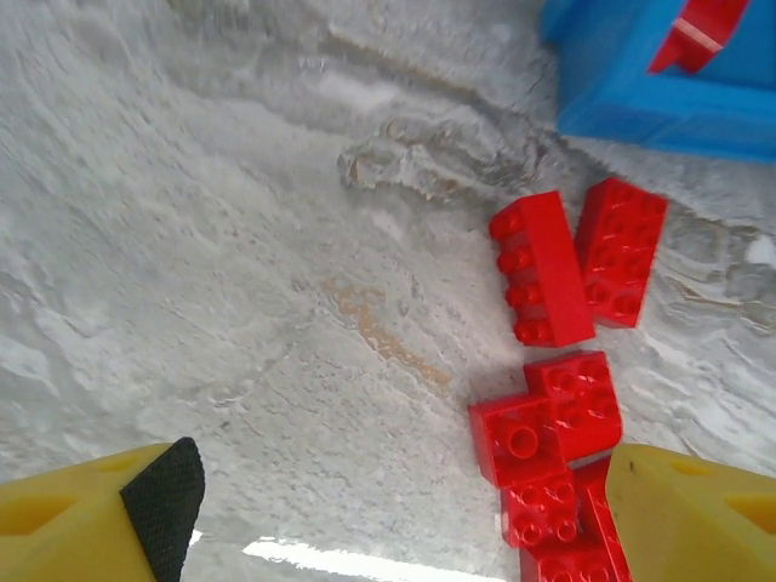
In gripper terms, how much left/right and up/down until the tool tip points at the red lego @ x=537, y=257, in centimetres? right: 5.6 cm; up: 0.0 cm
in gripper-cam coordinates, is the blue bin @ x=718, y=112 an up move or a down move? up
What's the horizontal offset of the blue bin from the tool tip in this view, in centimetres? right: 12.7 cm
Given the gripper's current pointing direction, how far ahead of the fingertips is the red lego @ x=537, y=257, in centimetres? approx. 11.4 cm
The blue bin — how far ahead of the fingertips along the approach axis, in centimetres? approx. 13.3 cm
